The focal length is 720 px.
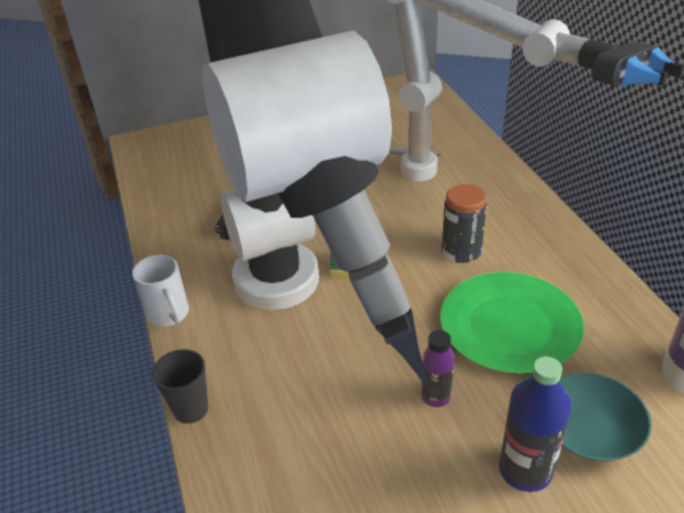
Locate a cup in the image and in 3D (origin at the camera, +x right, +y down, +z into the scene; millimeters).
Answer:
(181, 373), at (-226, 165, 1021)

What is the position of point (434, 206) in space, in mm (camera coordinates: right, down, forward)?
(175, -95, 1368)

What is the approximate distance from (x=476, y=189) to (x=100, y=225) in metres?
1.742

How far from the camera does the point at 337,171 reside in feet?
1.828

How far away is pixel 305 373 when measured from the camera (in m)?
1.073

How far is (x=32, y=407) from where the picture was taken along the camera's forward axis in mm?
1957

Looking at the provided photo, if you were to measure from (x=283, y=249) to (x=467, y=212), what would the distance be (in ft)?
0.988

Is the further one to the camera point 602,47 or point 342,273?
point 342,273

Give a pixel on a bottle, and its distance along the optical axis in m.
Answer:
(438, 369), 0.961 m

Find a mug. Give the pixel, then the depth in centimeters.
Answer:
[162, 294], 111.8 centimeters

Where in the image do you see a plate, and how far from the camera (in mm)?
(512, 320), 1128 mm

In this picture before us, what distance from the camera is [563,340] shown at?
1.083 metres

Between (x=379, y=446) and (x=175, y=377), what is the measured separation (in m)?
0.302

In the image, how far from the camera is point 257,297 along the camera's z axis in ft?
3.810

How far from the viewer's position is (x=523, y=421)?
827 mm

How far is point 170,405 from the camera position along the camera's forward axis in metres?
0.985

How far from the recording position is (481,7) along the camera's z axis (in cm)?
118.2

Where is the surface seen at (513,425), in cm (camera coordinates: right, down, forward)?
(20.2, 19.9, 84.9)

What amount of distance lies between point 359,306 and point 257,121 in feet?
2.251

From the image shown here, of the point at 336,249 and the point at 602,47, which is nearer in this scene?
the point at 336,249
